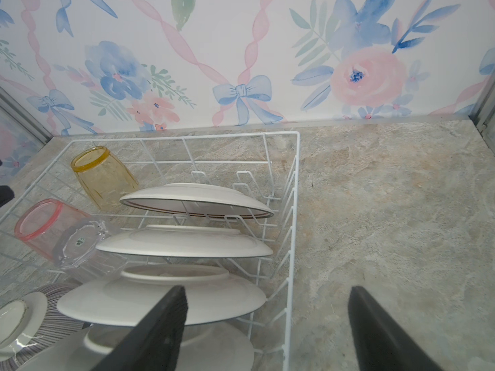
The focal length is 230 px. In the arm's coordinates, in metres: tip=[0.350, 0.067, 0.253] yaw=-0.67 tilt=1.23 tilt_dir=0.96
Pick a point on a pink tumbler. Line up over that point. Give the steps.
Pink tumbler: at (44, 225)
Where the gripper would land: (298, 360)
Offset right in the image ≈ -0.337 m
Offset up in the image ≈ 0.140 m
Image right, in the arm's axes = (cos(yaw), sin(yaw)) = (cos(-0.67), sin(-0.67)) = (0.784, -0.621)
Image up, in the arm's axes = (-sin(yaw), cos(yaw)) = (0.621, 0.784)
Move = offset right * image right + offset up * image up = -0.337 * (0.784, -0.621) + 0.140 * (0.621, 0.784) = (-0.177, 0.319) m
Goal = tip + move = (0.350, 0.067) + (-0.177, 0.319) = (0.173, 0.386) m
Length of the move = sqrt((-0.177)^2 + 0.319^2) = 0.365 m
Already lined up (within 0.02 m)? 0.365 >= 0.02, so no
